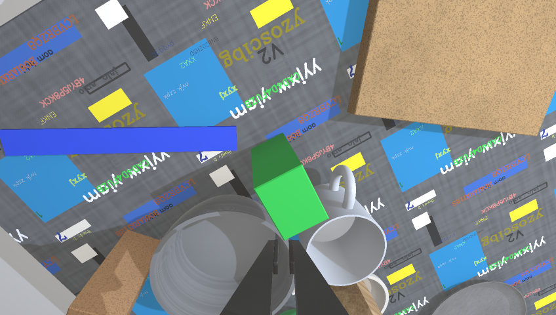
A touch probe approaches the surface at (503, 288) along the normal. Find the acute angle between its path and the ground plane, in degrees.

70 deg

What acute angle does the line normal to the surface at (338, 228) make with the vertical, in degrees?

0 deg

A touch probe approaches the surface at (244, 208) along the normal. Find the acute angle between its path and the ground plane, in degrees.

5 deg

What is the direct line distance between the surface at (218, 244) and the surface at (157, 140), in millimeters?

131 millimeters

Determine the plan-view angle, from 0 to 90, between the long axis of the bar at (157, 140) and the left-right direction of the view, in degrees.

0 deg

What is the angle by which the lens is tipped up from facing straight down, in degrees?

19 deg

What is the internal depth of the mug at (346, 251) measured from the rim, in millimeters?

66 millimeters

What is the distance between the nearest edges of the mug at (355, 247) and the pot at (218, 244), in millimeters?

8 millimeters

